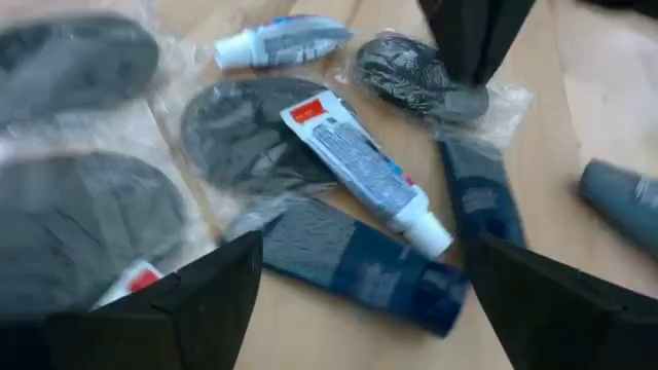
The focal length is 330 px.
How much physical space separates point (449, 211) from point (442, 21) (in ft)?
0.326

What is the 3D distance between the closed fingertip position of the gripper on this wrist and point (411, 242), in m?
0.059

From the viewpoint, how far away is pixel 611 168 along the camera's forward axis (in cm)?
20.8

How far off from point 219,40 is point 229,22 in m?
0.023

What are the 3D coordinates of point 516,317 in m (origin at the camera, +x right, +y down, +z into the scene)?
(0.046, 0.032, 0.082)

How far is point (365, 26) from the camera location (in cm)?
27.0

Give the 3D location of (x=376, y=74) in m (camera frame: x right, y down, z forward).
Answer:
(0.032, -0.078, 0.234)

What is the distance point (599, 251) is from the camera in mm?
194

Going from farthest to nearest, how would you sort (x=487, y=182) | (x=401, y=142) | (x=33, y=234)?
(x=401, y=142) > (x=487, y=182) > (x=33, y=234)

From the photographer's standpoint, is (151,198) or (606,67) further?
(606,67)

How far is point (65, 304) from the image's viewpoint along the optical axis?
121 mm

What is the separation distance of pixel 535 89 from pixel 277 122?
22.3 cm

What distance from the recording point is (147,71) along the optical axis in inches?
7.55

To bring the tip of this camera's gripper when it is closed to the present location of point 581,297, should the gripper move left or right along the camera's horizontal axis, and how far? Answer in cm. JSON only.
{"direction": "right", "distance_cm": 3.7}

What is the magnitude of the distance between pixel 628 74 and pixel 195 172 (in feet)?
1.333

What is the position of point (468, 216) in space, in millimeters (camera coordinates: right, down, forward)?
(70, 15, 170)

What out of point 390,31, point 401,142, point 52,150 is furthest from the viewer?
point 390,31

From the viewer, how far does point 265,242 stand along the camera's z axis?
0.144 m

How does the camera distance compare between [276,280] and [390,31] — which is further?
[390,31]

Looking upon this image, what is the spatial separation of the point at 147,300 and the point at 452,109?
0.218m

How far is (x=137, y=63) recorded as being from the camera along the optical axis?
190 mm

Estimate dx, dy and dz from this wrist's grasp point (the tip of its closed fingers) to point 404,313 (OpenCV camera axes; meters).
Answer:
(0.018, 0.031, 0.022)

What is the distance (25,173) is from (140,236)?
5.6cm

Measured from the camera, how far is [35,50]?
17.0 cm

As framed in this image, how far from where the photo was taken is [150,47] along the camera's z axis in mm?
199

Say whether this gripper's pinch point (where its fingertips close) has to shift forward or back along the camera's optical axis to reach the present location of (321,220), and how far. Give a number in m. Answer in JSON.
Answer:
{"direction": "forward", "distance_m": 0.040}

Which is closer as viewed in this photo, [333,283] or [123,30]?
[333,283]
